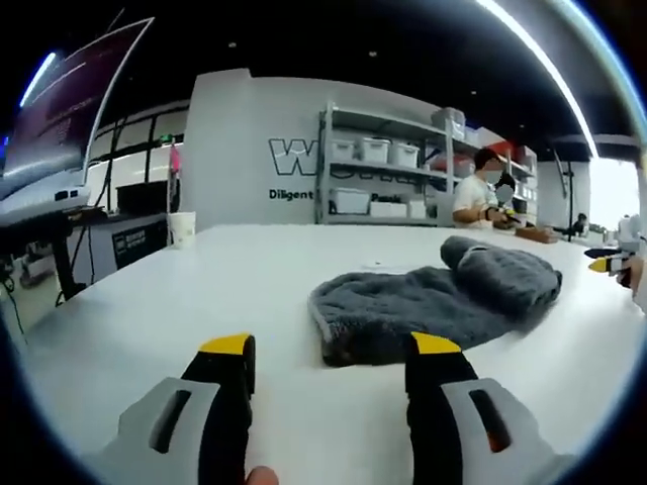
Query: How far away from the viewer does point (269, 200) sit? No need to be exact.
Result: Point (269, 200) sits about 2.5 m away.
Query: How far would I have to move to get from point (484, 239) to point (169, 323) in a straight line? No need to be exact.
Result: Just about 1.0 m.
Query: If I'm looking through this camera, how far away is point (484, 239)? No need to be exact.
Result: Looks like 0.7 m.
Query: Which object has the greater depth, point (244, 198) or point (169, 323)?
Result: Probably point (244, 198).
